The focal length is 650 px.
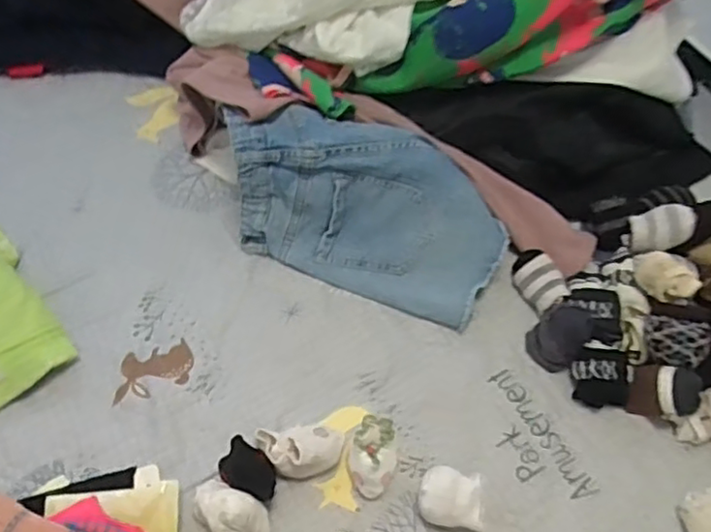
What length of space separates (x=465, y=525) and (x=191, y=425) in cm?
32.6

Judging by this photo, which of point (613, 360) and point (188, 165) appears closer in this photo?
point (613, 360)

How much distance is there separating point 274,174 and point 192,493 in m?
0.388

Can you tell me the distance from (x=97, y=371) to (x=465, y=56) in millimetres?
603

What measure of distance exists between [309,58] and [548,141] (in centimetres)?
35.5

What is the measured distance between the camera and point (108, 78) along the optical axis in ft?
3.406

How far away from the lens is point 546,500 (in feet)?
2.415

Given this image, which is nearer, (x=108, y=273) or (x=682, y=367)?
(x=682, y=367)

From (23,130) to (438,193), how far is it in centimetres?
63.4

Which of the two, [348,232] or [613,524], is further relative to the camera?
[348,232]

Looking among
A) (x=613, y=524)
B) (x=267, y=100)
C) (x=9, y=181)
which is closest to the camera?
(x=613, y=524)

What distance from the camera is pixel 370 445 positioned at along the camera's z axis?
719mm

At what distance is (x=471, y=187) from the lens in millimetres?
844

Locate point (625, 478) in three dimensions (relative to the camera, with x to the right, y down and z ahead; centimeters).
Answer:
(31.2, 24.6, 75.3)

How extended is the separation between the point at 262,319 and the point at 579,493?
429 mm

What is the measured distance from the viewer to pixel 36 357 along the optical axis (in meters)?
0.755

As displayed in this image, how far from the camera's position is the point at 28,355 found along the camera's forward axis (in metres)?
0.752

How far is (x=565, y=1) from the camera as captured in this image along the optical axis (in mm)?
828

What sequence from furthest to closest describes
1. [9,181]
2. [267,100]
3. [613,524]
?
[9,181]
[267,100]
[613,524]

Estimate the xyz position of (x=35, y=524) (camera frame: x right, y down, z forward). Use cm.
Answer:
(-28.6, 23.1, 58.1)

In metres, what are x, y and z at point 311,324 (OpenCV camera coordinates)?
(-0.056, 0.075, 0.831)

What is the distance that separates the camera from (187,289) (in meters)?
0.855

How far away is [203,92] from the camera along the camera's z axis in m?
0.850
